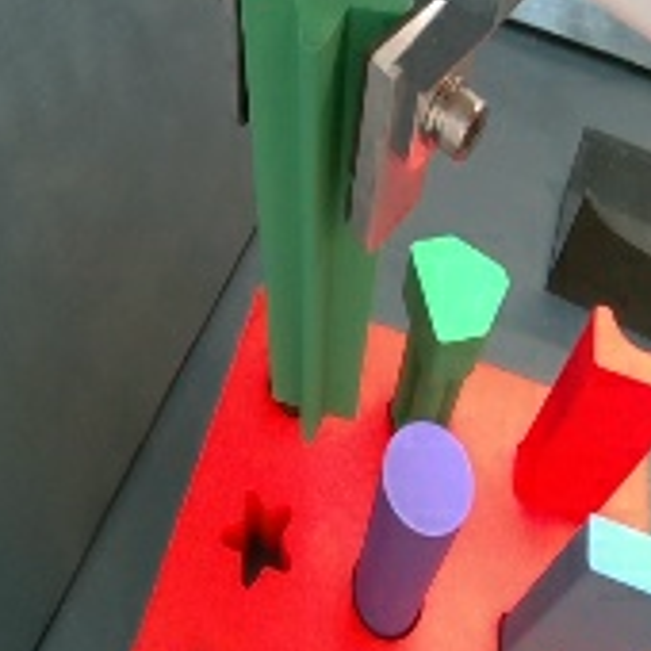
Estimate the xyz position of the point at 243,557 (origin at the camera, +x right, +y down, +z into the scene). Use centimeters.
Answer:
(-4.2, 8.7, 30.7)

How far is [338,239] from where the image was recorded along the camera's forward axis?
16.4cm

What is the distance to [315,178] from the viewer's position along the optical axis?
0.131 meters

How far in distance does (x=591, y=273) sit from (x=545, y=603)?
0.230m

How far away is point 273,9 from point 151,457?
0.297 metres

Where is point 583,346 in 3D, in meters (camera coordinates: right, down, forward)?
(0.108, 0.006, 0.262)

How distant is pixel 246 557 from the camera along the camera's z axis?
309mm

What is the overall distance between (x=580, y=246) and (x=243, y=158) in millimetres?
241

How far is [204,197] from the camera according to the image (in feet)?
1.363

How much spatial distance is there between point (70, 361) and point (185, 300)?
8.5 centimetres

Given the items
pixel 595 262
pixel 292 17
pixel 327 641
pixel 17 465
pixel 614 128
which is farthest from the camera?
pixel 614 128

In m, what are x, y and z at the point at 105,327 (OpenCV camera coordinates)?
(-0.134, 0.001, 0.357)

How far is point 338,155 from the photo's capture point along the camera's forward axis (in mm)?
138

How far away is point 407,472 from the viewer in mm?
219

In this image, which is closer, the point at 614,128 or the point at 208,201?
the point at 208,201

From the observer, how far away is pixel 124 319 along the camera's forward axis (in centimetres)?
36.7

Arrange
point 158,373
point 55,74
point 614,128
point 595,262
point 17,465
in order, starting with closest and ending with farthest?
1. point 17,465
2. point 55,74
3. point 158,373
4. point 595,262
5. point 614,128

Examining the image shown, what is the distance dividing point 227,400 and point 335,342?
0.509ft

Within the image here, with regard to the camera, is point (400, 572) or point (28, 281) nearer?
point (400, 572)

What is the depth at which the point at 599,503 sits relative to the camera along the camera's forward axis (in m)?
0.305

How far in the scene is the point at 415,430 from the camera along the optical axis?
22.7cm

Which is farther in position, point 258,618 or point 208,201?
point 208,201

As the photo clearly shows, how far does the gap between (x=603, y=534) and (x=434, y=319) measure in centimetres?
8.1
